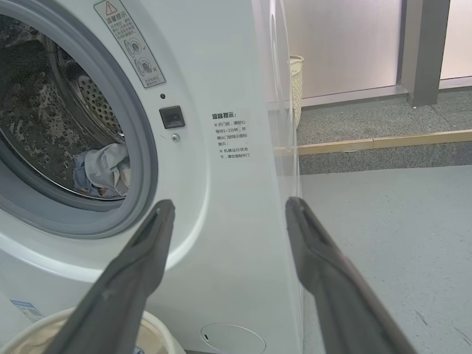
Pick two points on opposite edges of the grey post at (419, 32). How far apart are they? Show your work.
True size ≈ 13.7 cm
Opposite edges: (403, 31), (445, 34)
Size in the image = √((445 − 403)² + (34 − 31)²) = 42 px
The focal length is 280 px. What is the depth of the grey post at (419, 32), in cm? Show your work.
Distance from the camera = focal length × true size / size in the image = 280 × 13.7 / 42 = 91.3 cm
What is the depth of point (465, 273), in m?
0.587
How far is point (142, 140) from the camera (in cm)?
31.2
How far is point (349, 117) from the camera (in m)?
1.059
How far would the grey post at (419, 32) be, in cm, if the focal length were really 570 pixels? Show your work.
Distance from the camera = focal length × true size / size in the image = 570 × 13.7 / 42 = 185.9 cm
